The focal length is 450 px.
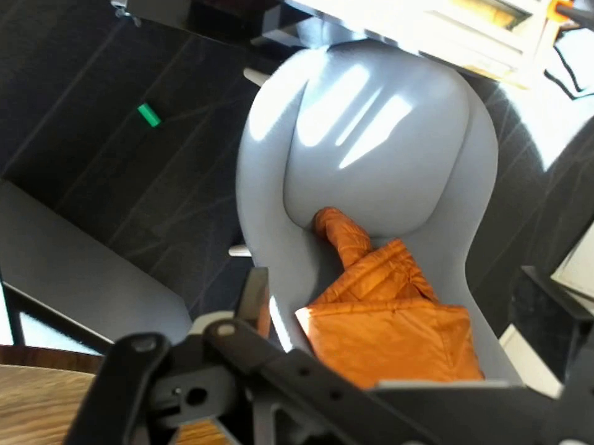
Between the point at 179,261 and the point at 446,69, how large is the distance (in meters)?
0.88

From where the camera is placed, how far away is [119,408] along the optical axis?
0.287 feet

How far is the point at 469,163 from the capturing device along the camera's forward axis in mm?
1131

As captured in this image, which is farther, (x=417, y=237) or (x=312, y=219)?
(x=417, y=237)

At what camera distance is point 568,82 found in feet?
5.47

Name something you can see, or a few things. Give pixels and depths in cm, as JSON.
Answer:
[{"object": "orange jacket", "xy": [391, 334], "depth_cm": 85.8}, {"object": "grey chair", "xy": [379, 148], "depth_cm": 105.3}]

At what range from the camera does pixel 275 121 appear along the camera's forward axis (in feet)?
3.05

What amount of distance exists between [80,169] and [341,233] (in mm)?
705

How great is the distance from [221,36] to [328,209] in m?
0.50

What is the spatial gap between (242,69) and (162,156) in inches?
12.84

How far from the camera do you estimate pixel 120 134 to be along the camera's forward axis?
120.4 centimetres

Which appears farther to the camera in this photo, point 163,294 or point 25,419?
point 163,294

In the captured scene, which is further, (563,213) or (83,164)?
(563,213)

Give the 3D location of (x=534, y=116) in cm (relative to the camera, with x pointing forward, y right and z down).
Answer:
(165.9, 87.6, -39.2)

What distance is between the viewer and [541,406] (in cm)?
8.9

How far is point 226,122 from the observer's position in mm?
1291

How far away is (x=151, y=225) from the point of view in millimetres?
1287

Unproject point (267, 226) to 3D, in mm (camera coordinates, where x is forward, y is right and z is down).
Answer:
(957, -62, 9)
